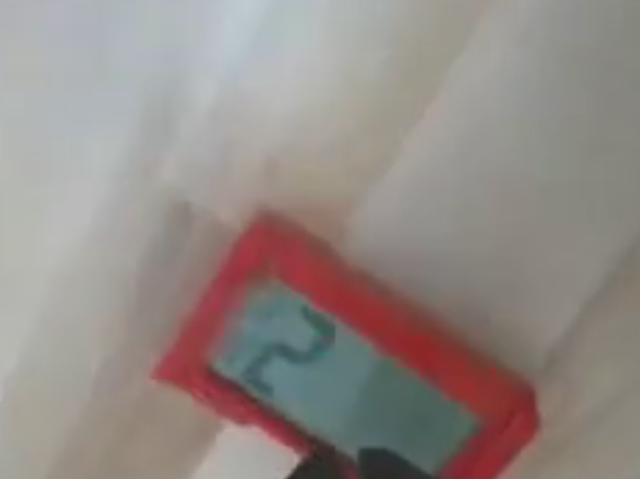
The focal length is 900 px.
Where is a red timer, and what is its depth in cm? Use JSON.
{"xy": [308, 353], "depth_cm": 16.3}
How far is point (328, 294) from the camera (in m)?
0.16
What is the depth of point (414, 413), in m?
0.16
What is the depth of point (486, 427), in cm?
16.0
